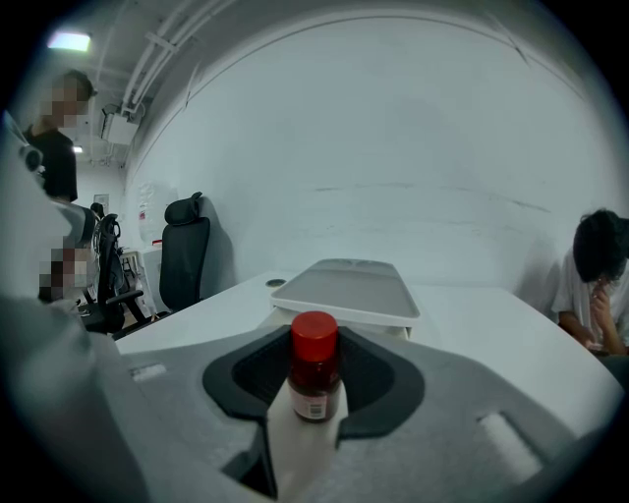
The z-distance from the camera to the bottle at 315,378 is 9.3 centimetres.
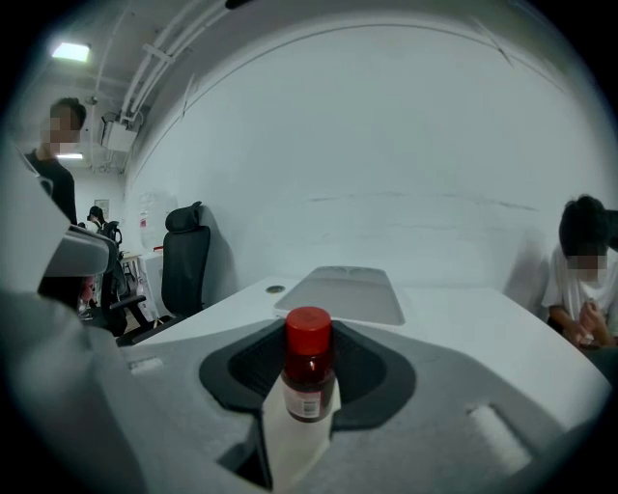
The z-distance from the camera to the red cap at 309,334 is 8.9 centimetres.
